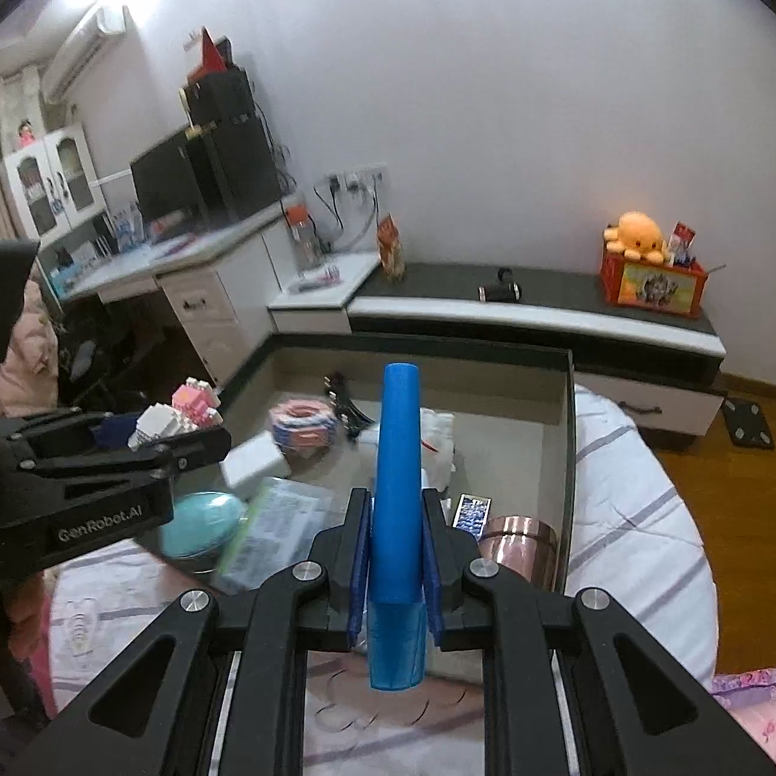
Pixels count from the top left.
Which side of the blue roll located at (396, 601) is the midpoint between the blue roll and the plush octopus, left or right? -> right
Would sliding the plush octopus leftward in the image start closing the horizontal gap to the blue roll? -> yes
Scrolling through this picture from its lower end, which of the blue roll or the plush octopus do you come across first? -> the blue roll
If the blue roll and the plush octopus swapped places, would the blue roll end up farther from the camera than it is now? -> yes
